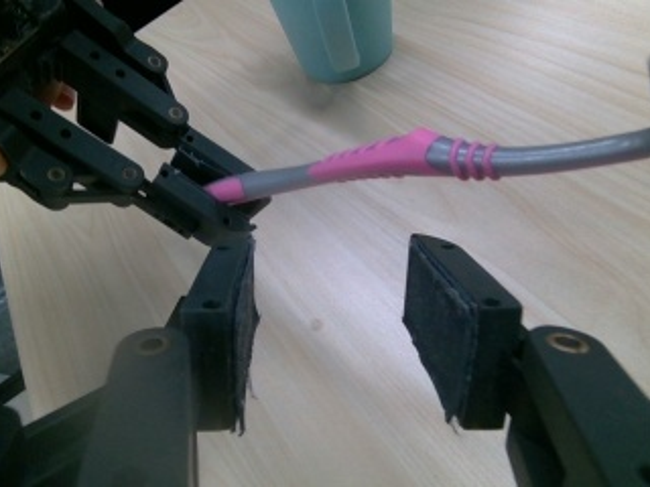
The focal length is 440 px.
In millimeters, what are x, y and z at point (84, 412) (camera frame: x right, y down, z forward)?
(-35, 25, 62)

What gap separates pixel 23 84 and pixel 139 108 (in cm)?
3.9

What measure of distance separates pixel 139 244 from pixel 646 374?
0.268 metres

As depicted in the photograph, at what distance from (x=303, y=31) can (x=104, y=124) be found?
0.155 metres

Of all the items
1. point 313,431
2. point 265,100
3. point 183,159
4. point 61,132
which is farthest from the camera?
point 265,100

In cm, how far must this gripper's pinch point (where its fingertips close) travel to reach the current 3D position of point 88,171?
9.1

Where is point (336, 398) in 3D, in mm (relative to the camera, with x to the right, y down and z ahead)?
(5, 68, 195)

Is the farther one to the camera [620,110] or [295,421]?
[620,110]

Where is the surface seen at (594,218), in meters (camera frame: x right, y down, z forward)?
(0.123, -0.012, 0.212)

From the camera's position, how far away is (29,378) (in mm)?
243

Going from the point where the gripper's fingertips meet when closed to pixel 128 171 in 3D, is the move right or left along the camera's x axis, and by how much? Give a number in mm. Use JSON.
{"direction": "left", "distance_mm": 68}

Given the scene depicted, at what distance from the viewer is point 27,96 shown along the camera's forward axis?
0.139 meters

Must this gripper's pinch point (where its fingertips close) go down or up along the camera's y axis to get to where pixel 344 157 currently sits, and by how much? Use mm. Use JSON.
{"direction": "up", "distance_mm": 30}

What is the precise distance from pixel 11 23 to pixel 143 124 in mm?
53

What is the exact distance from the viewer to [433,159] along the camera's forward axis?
0.104m

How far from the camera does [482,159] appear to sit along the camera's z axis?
9.8cm

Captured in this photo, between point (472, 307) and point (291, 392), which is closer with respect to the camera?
point (472, 307)

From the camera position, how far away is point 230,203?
0.527ft

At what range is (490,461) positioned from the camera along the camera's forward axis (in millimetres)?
169

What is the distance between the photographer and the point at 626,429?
55 millimetres

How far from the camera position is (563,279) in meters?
0.200

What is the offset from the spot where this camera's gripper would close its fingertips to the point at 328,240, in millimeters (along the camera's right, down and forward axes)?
(1, -8, 130)

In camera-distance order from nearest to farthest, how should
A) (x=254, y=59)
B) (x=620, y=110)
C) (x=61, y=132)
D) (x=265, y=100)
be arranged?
1. (x=61, y=132)
2. (x=620, y=110)
3. (x=265, y=100)
4. (x=254, y=59)

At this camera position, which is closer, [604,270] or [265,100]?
[604,270]

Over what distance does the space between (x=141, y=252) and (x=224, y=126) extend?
0.114 meters

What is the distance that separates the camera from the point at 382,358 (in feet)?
0.657

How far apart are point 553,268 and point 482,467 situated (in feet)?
0.299
